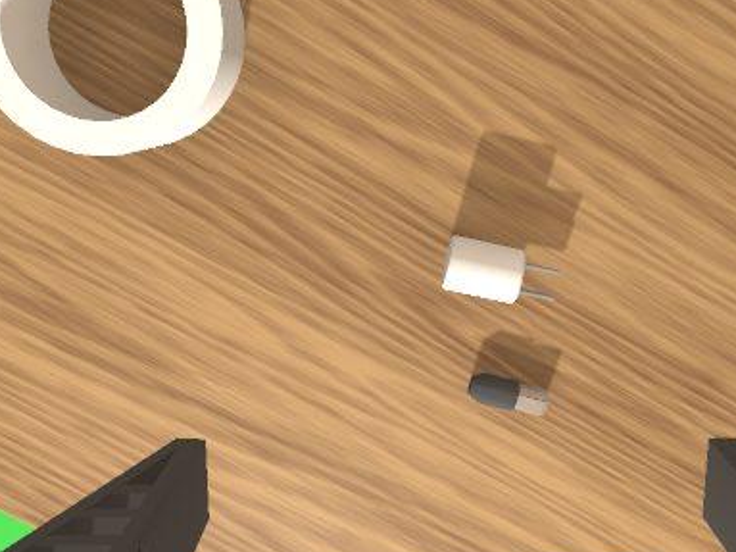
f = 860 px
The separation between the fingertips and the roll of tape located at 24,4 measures 32.0 cm.
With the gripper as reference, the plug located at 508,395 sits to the right.
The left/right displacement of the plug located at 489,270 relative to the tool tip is 3.1 cm right.
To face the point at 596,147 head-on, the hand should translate 8.4 cm right and 3.6 cm up.
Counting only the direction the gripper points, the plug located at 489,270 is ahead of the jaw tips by 25.2 cm.
